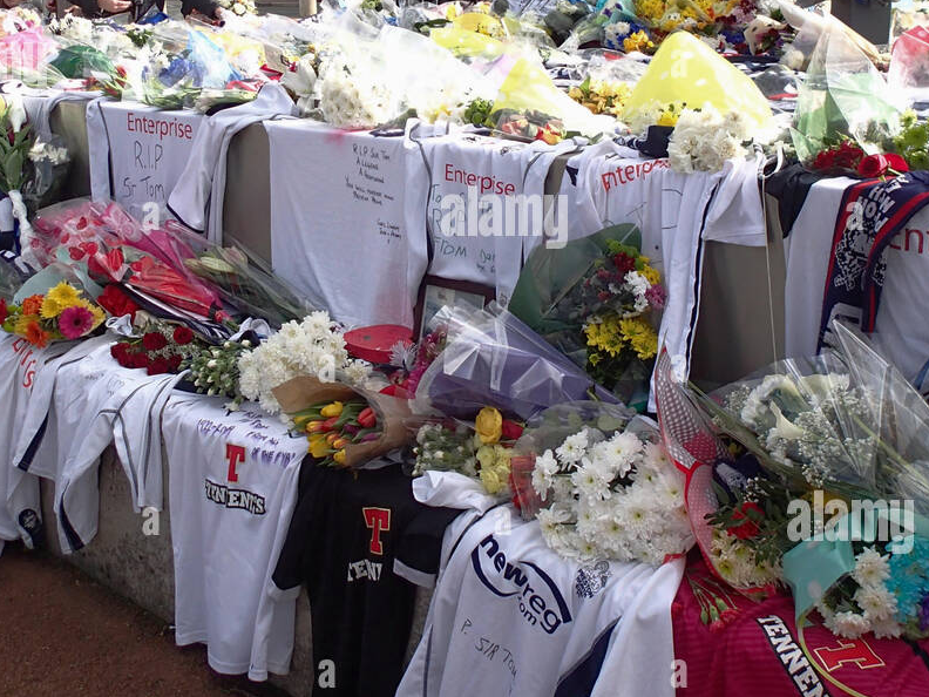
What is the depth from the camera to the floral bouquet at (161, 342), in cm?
370.3
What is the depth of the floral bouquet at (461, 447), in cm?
287.5
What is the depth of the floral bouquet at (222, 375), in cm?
343.9
